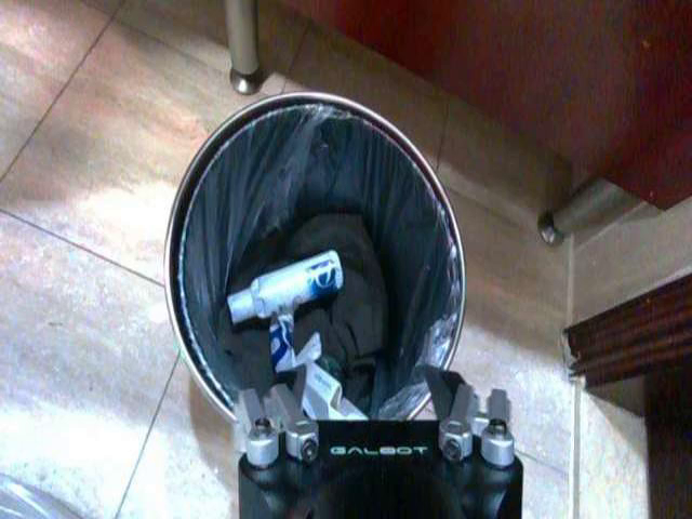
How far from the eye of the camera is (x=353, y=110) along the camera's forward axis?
0.32 meters

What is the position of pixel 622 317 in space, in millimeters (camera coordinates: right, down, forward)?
(400, 55, 512)

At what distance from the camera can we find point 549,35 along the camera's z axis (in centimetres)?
37.8

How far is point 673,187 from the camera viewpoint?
1.532ft

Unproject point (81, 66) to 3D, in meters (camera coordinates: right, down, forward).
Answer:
(-0.439, -0.247, 0.576)

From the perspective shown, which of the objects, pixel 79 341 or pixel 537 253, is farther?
pixel 537 253

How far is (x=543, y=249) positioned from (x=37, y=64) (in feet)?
2.95

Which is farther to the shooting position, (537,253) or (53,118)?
(537,253)

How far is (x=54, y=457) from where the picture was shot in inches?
16.84

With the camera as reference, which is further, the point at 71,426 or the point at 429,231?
the point at 71,426

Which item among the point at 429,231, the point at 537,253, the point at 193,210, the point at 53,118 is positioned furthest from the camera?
the point at 537,253

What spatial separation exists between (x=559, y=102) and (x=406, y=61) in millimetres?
192

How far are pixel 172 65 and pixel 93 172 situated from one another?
193 millimetres

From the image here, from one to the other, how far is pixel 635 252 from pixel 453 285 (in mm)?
424

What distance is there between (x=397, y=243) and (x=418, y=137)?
34.1 cm

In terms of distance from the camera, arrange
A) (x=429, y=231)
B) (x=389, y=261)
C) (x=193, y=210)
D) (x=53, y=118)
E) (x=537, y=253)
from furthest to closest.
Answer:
(x=537, y=253) → (x=53, y=118) → (x=389, y=261) → (x=429, y=231) → (x=193, y=210)

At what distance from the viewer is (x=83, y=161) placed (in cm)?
53.4

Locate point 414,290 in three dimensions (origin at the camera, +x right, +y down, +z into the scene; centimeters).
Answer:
(6.9, 1.8, 37.3)

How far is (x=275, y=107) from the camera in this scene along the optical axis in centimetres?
30.5

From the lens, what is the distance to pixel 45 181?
1.688 ft

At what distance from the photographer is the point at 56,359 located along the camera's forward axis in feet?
1.50

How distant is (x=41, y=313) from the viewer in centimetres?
46.7

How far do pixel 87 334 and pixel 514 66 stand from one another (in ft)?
1.98
